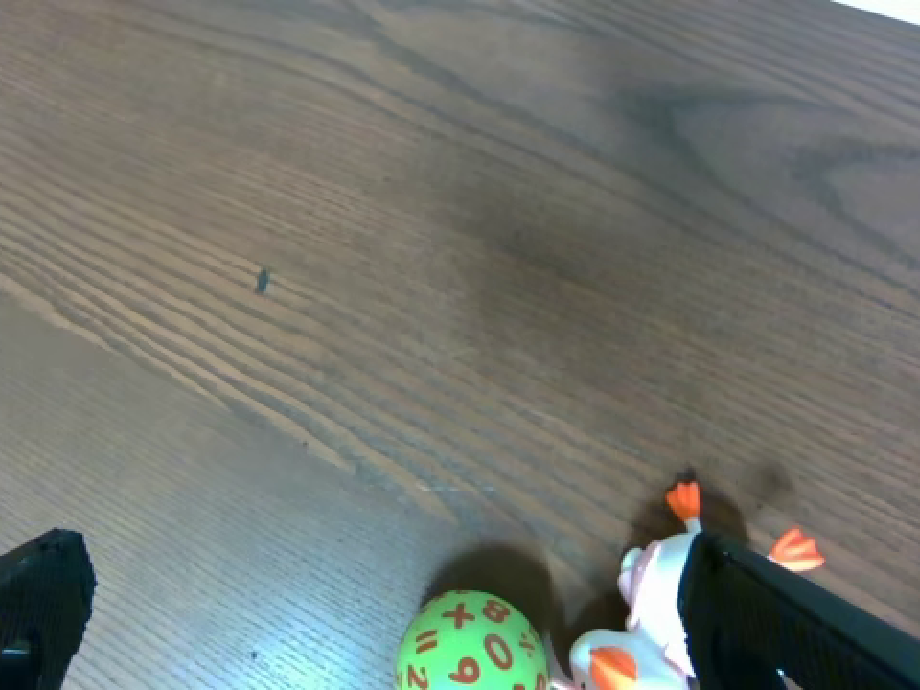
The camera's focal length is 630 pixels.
Is it an upward or downward move in the gripper's image to point at the green ball?
Looks like down.
Could you work out how far sideways the hand must move to line up with the green ball, in centimeters?
Roughly 4 centimeters to the right.
How far should the end effector advance along its axis to be level with the green ball, in centimeters?
10 centimeters from the fingertips.
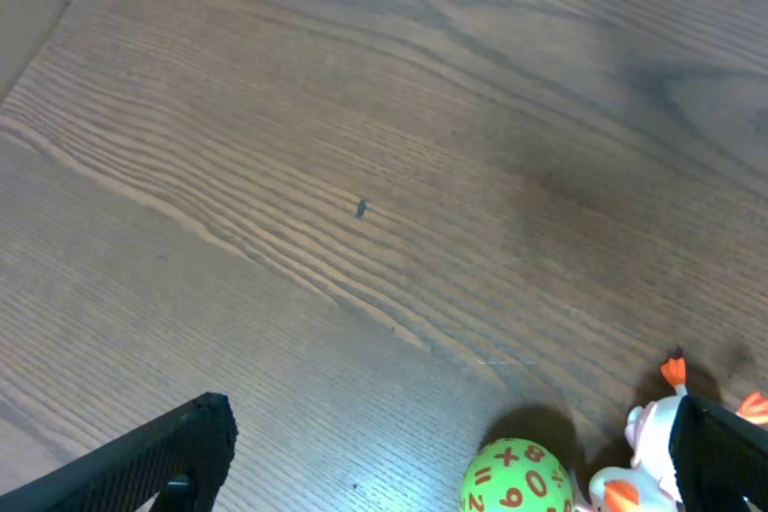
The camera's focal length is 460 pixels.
Is it an upward or downward move in the gripper's image to point at the green ball?
Looks like down.
Could you work out how far sideways the hand must move to line up with the green ball, in centimeters?
Roughly 4 centimeters to the right.
How far should the end effector advance along its axis to be level with the green ball, in centimeters?
10 centimeters from the fingertips.
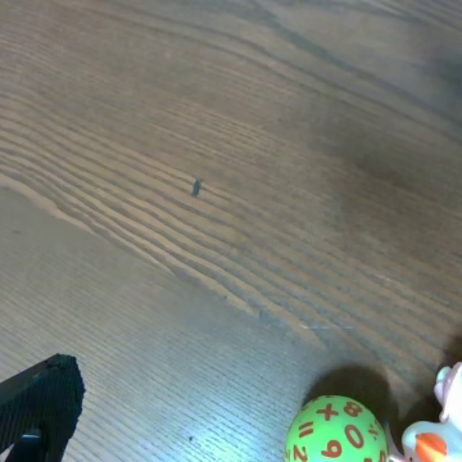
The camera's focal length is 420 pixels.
Is it an upward or downward move in the gripper's image to point at the green ball?
Looks like down.
Could you work out how far sideways the hand must move to line up with the green ball, in centimeters?
Roughly 4 centimeters to the right.
How far should the end effector advance along its axis to be level with the green ball, in centimeters?
10 centimeters from the fingertips.
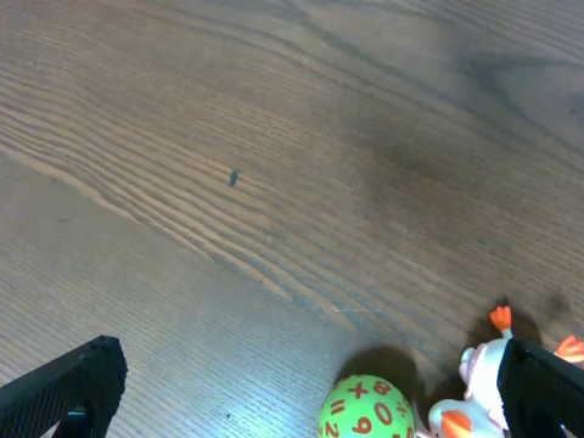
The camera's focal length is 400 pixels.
Is it an upward or downward move in the gripper's image to point at the green ball?
Looks like down.
Could you work out how far sideways the hand must move to line up with the green ball, in centimeters?
Roughly 4 centimeters to the right.
How far should the end effector advance along its axis to be level with the green ball, in centimeters?
10 centimeters from the fingertips.
